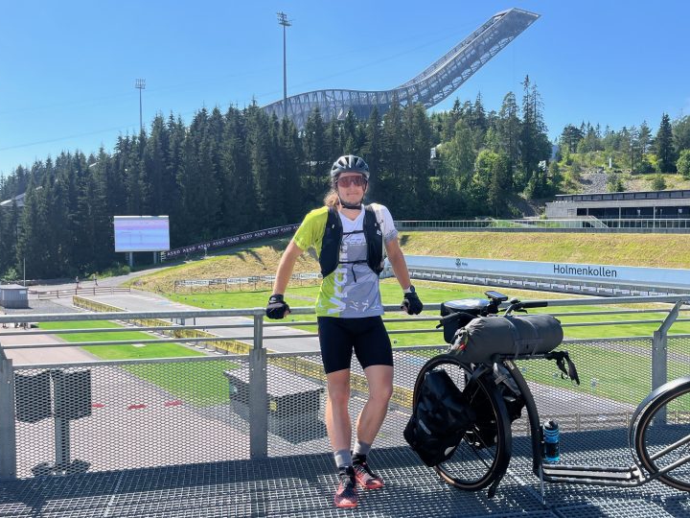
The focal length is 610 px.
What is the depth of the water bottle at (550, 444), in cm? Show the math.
Endpoints: (551, 420), (551, 463)
Actual size ≈ 24.6 cm
Apparent size = 463 − 420 = 43 px
Distance from the camera = focal length × actual size ÷ apparent size = 610 × 24.6 ÷ 43 = 349.0 cm
